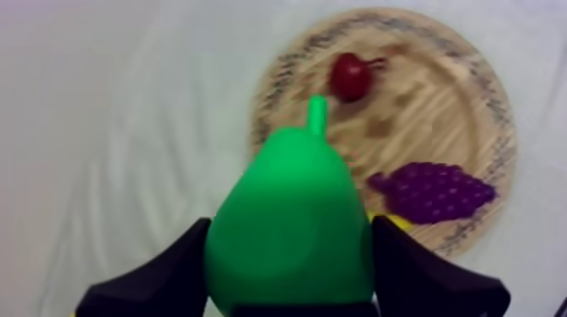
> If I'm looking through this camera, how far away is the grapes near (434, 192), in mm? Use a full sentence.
Looking through the camera, the grapes near (434, 192) is about 311 mm away.
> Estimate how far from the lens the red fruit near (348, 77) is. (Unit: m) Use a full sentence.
The range from the camera to the red fruit near (348, 77) is 0.343 m.
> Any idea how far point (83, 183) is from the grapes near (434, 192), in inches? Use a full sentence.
A straight line from point (83, 183) to the grapes near (434, 192) would be 21.4 in long.
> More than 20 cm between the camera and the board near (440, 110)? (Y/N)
Y
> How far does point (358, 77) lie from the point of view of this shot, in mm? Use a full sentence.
Point (358, 77) is at a depth of 342 mm.
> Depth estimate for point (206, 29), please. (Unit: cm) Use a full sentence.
From where the picture was taken, point (206, 29) is about 44.4 cm away.
